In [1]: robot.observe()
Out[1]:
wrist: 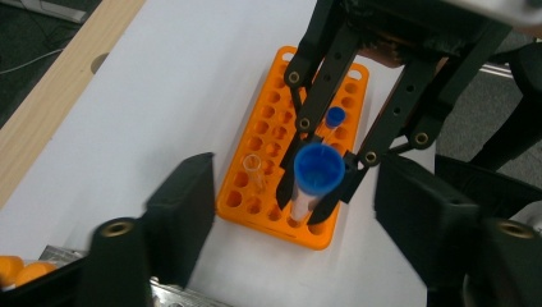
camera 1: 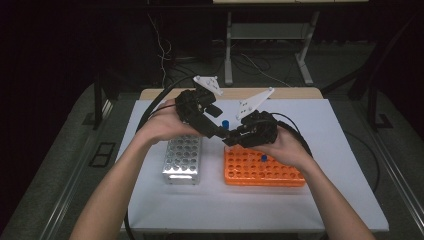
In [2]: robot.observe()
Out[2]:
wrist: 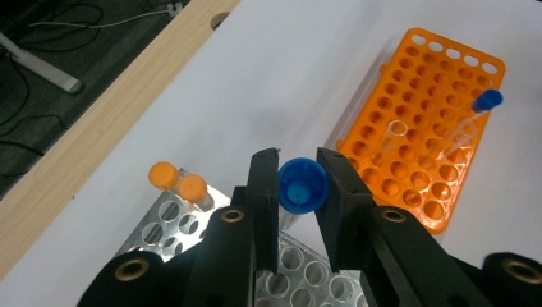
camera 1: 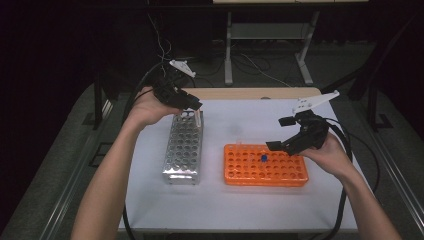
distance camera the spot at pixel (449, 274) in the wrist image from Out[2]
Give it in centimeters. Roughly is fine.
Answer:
5cm
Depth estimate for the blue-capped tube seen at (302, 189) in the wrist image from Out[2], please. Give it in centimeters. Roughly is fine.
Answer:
9cm
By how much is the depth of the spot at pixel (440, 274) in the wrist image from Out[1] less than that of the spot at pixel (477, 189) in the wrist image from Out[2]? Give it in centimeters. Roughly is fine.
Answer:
25cm
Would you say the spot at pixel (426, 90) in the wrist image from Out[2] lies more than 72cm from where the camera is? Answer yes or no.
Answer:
No
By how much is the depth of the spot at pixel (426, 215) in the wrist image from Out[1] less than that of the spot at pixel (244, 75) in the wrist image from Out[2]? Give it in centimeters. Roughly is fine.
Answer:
33cm
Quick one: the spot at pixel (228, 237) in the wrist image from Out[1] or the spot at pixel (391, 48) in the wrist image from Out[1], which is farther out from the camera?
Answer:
The spot at pixel (228, 237) in the wrist image from Out[1]
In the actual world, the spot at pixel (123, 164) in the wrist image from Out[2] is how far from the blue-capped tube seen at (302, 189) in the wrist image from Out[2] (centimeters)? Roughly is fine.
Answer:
33cm
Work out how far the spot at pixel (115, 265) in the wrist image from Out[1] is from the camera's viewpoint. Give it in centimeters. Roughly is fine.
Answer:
6cm
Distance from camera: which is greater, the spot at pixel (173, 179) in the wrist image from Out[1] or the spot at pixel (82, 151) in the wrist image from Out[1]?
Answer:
The spot at pixel (82, 151) in the wrist image from Out[1]
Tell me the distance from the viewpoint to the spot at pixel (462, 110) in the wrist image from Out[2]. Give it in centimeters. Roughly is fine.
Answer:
31cm
